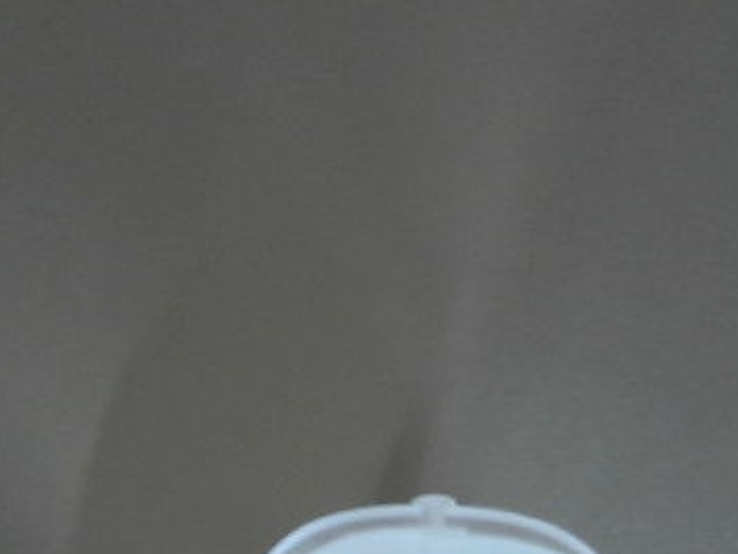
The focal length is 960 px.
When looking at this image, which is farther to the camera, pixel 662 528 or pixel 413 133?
pixel 662 528

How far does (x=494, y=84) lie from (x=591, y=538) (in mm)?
86

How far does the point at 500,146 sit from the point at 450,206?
0.012 metres

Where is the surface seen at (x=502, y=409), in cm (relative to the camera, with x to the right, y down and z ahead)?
(2.4, 2.3, 16.8)

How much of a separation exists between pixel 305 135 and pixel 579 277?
0.173ft

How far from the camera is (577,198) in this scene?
0.162 meters

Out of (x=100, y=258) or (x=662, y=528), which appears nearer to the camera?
(x=100, y=258)

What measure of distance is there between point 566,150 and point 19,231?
0.285 ft

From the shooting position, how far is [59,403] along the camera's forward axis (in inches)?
6.00

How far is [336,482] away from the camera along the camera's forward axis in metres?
0.165

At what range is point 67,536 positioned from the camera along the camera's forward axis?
0.158 metres

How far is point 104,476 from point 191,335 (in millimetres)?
28

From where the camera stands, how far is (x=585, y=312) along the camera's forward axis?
167 mm

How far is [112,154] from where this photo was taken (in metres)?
0.145

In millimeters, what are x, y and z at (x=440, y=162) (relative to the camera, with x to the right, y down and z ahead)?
(11, -18, 155)

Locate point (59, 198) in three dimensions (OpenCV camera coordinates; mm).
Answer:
(-46, -12, 145)

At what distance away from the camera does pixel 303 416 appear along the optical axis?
161mm

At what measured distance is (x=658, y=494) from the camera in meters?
0.180

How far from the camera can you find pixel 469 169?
157 millimetres

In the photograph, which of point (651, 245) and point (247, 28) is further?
point (651, 245)

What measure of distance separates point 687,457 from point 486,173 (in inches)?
2.68
